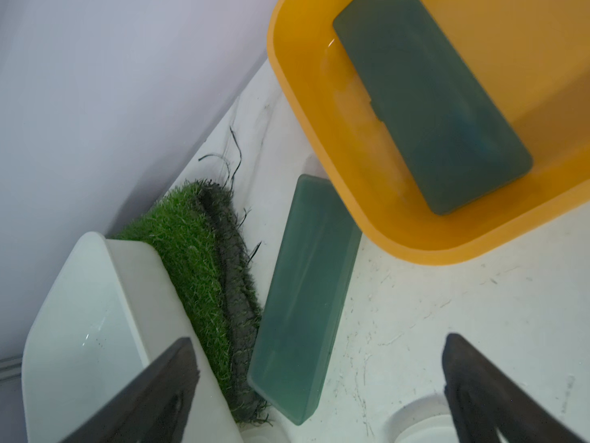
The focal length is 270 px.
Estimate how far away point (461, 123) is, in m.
0.19
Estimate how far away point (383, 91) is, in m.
0.22
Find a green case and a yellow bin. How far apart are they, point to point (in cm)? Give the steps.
Green case: at (463, 152), depth ≈ 18.7 cm
Yellow bin: at (578, 39), depth ≈ 18.3 cm
Difference across the image ≈ 10.4 cm
Depth difference = 18.7 − 18.3 = 0.4 cm
Distance = √(difference across the image² + depth difference²) = √(10.4² + 0.4²) = 10.4 cm
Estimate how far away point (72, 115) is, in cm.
29.8
